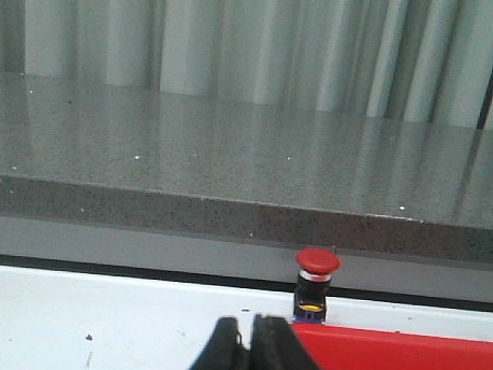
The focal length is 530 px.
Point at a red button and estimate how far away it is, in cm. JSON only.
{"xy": [316, 260], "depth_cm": 46.3}
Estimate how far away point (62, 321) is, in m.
0.465
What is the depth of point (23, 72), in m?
1.105
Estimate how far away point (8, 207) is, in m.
0.524
